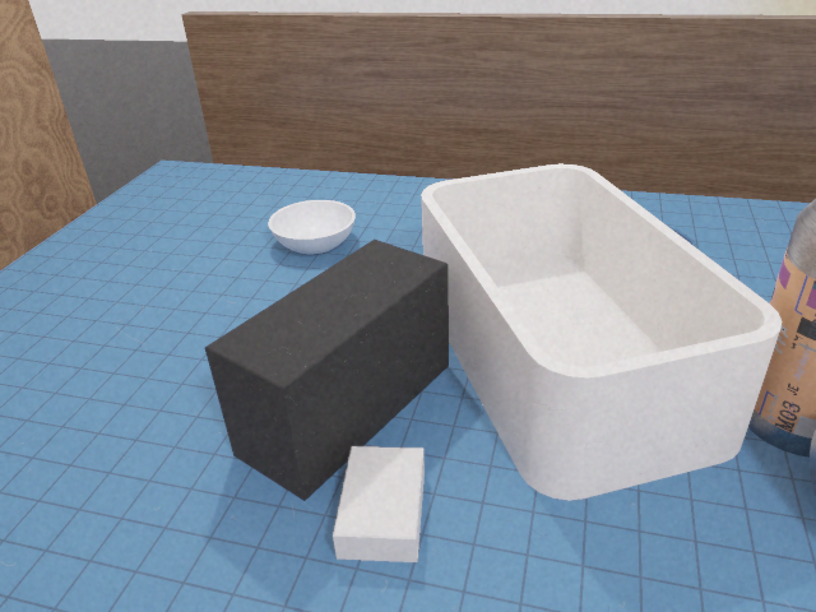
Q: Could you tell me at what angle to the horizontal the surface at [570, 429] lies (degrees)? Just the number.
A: 90
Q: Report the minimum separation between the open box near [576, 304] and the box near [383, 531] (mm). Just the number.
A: 53
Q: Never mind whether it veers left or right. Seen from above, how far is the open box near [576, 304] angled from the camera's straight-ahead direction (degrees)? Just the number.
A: 13
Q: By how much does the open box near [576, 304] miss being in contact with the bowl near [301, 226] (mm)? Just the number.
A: 92
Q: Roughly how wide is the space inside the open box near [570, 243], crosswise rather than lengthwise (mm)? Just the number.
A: 126
